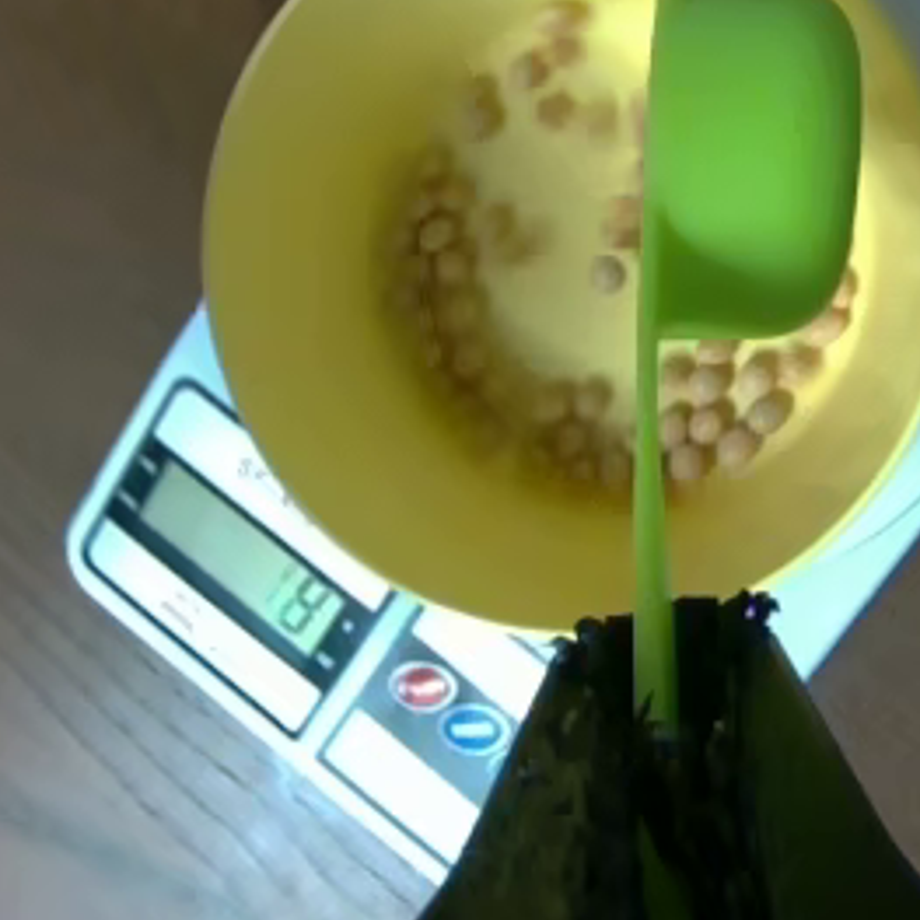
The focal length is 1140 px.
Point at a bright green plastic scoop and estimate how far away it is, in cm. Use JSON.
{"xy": [757, 57], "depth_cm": 12.3}
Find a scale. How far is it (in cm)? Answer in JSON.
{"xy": [383, 687], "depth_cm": 24.9}
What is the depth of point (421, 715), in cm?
24.7
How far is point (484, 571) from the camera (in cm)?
18.7
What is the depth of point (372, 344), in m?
0.212
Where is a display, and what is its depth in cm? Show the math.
Pixel: (229, 547)
Edges: (156, 489), (327, 628)
Size in the image = sqrt((327 - 156)**2 + (628 - 489)**2) = 220 px
Physical size ~ 5.0 cm
Depth = focal length * physical size / size in the image = 1140 * 5.0 / 220 = 25.9 cm
